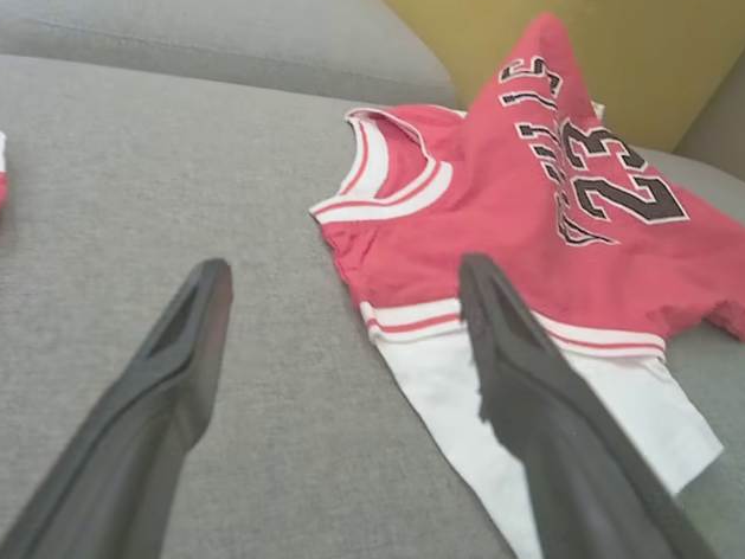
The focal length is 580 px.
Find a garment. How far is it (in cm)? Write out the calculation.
Location: (507, 179)
Edges: (472, 105), (717, 454)
Size in pixels = sqrt((717 - 472)^2 + (454 - 105)^2) = 426 px
Actual size: about 23.6 cm
Depth = focal length * actual size / size in pixels = 580 * 23.6 / 426 = 32.1 cm
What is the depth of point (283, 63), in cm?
62.3
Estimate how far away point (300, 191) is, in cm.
32.1
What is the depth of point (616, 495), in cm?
6.1
